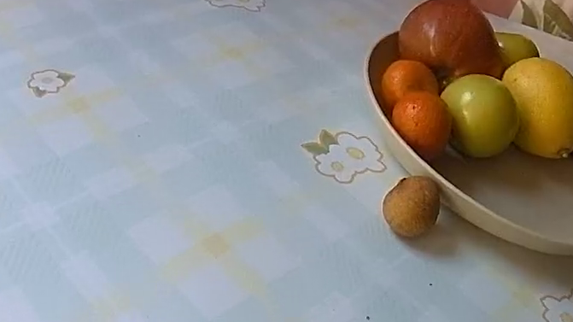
Question: What gripper opening do I need for the small brown fruit at (411, 205)?
Answer: 1.2 inches.

Question: Between the lemon at (545, 106) and the small brown fruit at (411, 205), which is nearer the lens?
Answer: The small brown fruit.

Question: What's the range from the camera to the cream bowl at (564, 210)?
Answer: 14.0 inches.

Question: what depth is the red apple at (448, 34) at
Answer: 14.0 inches.

Question: which of the table at (8, 166) and the green apple at (481, 113) does the camera see from farther away
Answer: The green apple.

